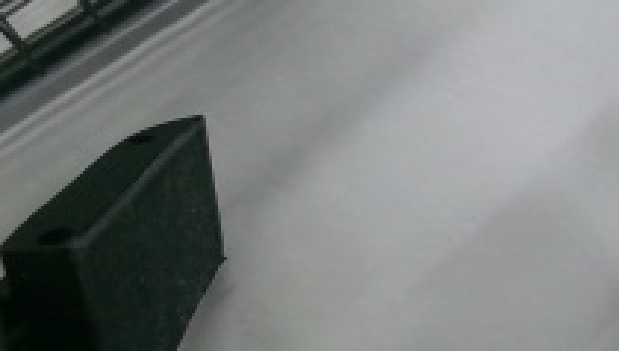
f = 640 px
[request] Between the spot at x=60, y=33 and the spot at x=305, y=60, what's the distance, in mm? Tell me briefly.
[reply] The spot at x=305, y=60 lies at a distance from the spot at x=60, y=33 of about 44 mm.
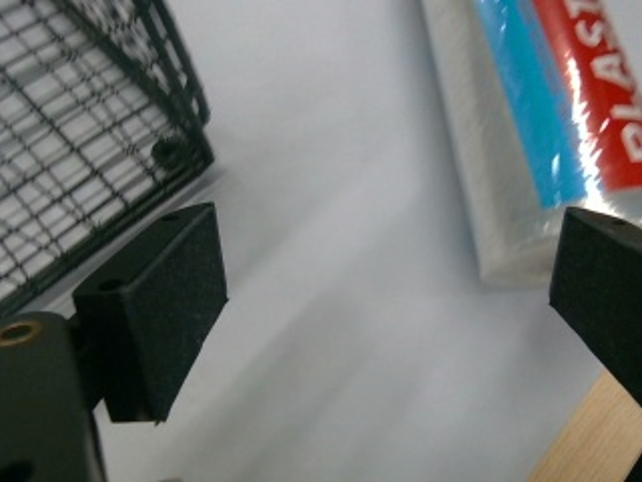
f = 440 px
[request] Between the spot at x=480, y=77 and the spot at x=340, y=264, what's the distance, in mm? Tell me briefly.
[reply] The spot at x=340, y=264 lies at a distance from the spot at x=480, y=77 of about 79 mm.
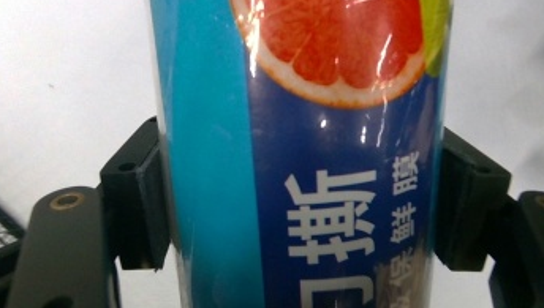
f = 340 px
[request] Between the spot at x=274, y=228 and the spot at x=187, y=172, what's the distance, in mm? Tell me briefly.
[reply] The spot at x=187, y=172 lies at a distance from the spot at x=274, y=228 of about 20 mm.
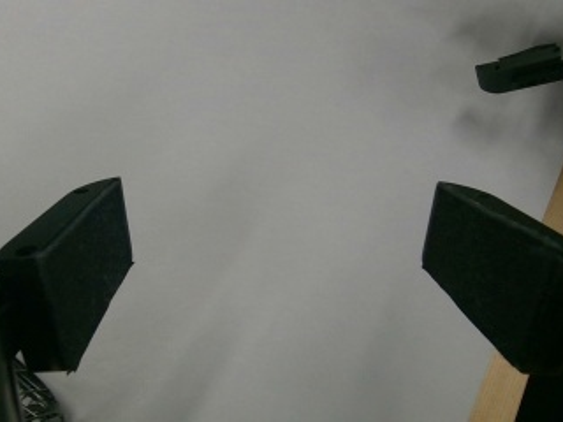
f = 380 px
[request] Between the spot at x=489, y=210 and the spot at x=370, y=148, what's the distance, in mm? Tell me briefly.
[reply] The spot at x=370, y=148 lies at a distance from the spot at x=489, y=210 of about 160 mm.
